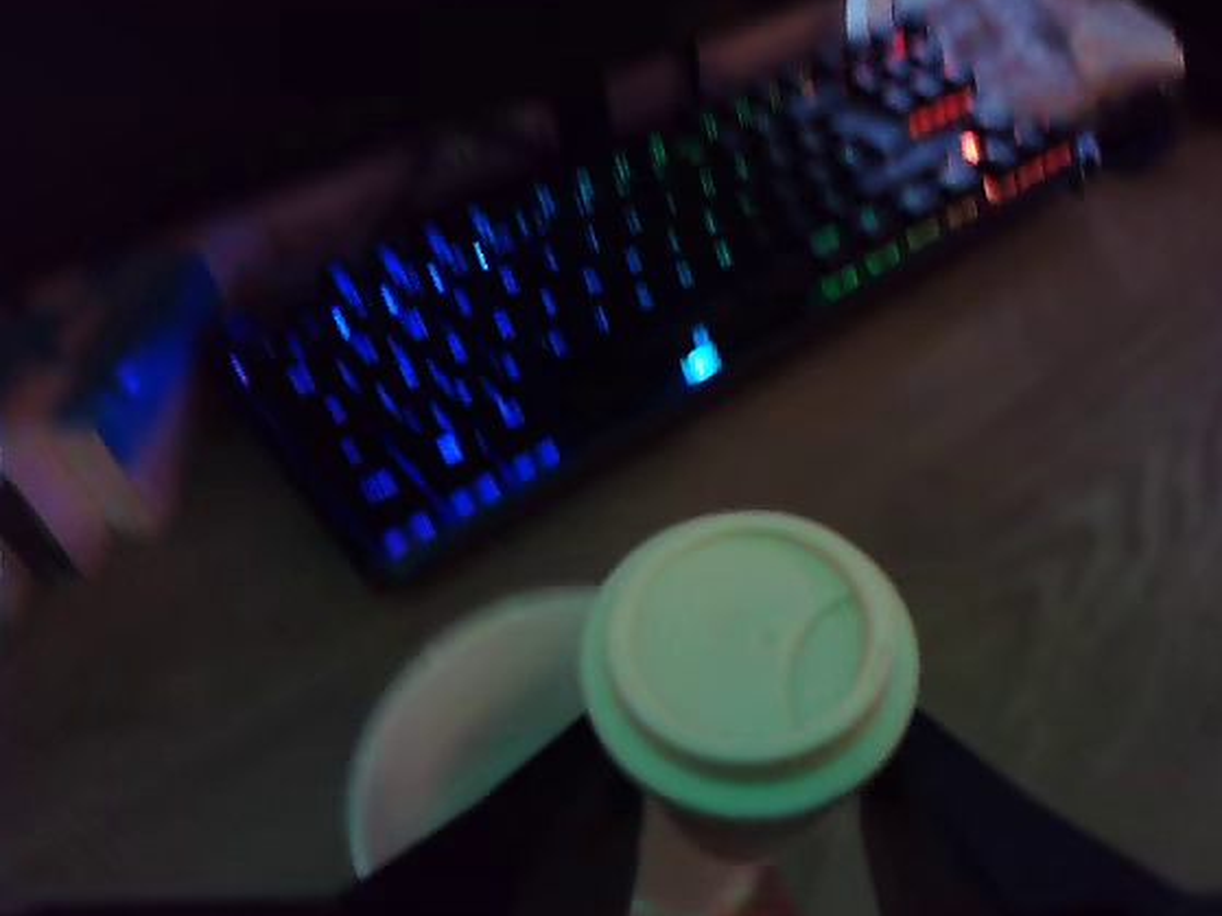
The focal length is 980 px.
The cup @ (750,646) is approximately 31 millimetres in width.
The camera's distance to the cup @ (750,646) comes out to 91 millimetres.
